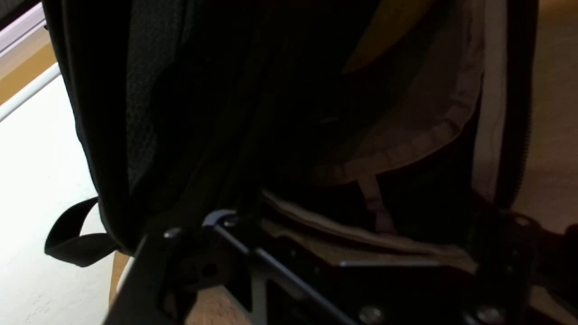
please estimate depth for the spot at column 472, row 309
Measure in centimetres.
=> 7.1 cm
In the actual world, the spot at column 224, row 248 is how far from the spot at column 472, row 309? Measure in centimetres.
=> 7.3 cm
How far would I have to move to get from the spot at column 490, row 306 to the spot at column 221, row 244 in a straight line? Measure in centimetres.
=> 7.7 cm
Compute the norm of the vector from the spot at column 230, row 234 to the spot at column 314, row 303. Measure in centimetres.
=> 4.2 cm
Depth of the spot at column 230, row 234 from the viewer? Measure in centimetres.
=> 10.8 cm
